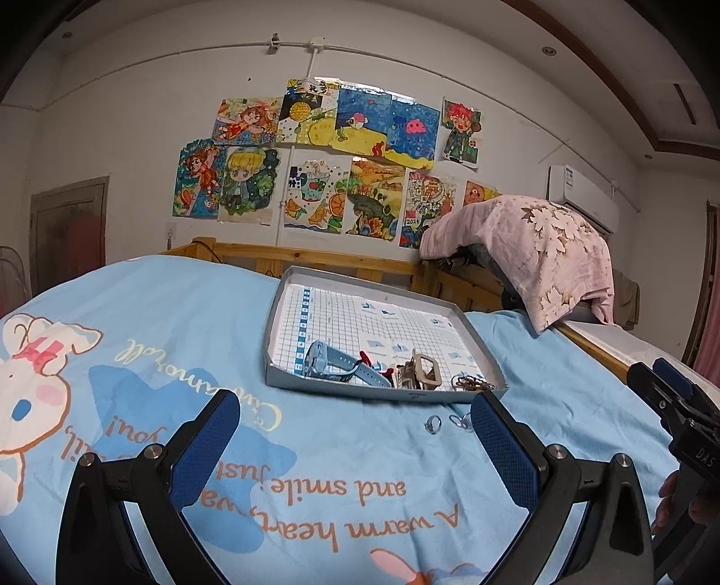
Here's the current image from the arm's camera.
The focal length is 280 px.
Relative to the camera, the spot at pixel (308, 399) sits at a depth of 0.299 metres.
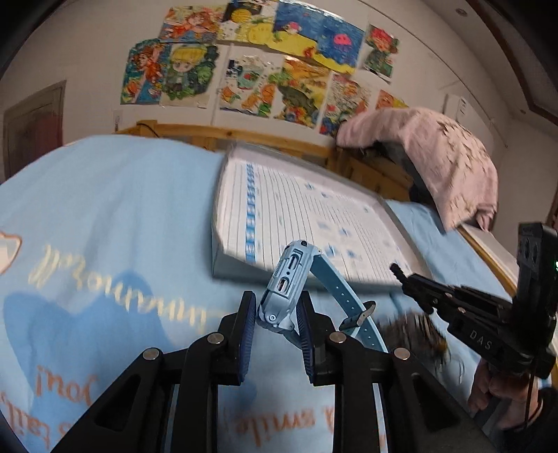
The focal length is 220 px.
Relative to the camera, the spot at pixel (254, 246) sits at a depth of 0.236 metres.
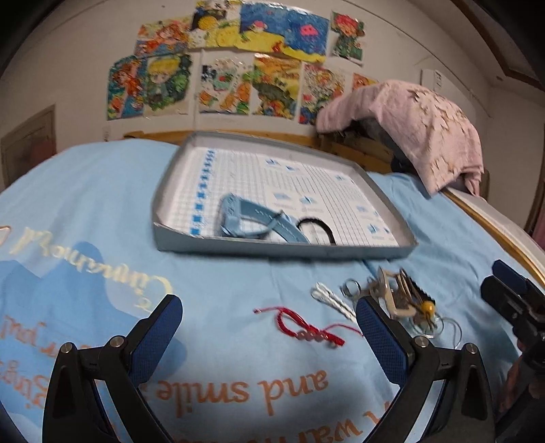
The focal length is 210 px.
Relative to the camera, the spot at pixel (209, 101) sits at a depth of 0.882 metres.
